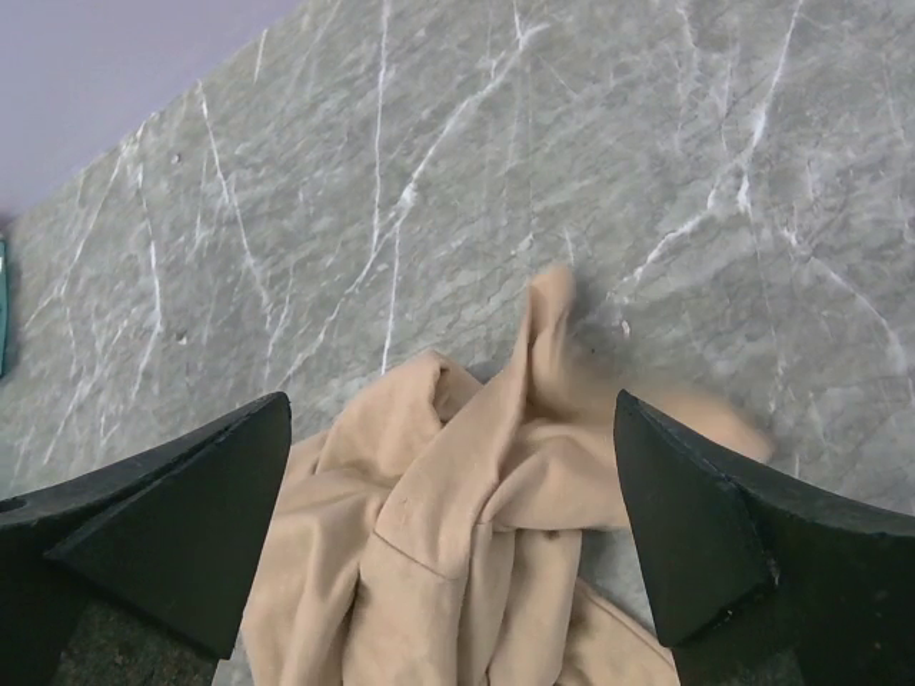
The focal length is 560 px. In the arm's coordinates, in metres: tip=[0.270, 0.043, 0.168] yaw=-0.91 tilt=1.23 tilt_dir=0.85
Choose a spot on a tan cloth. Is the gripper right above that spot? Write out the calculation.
Tan cloth: at (423, 546)
Where the gripper would land: (599, 457)
Error right in the picture ≈ -0.061 m
Error up in the picture ≈ -0.040 m
Picture right, in the arm's axes = (cos(yaw), sin(yaw)) = (cos(-0.91), sin(-0.91)) = (0.614, -0.790)
Picture up, in the arm's axes = (-sin(yaw), cos(yaw)) = (0.790, 0.614)
Move = error right · picture right + error up · picture up = -0.061 · (0.614, -0.790) + (-0.040) · (0.790, 0.614) = (-0.069, 0.024) m
Target = tip + move = (0.270, 0.043) + (-0.069, 0.024) = (0.201, 0.067) m
Length of the move = √((-0.069)² + 0.024²) = 0.073 m
Lined up (within 0.02 m)? 0.073 ≥ 0.02, so no
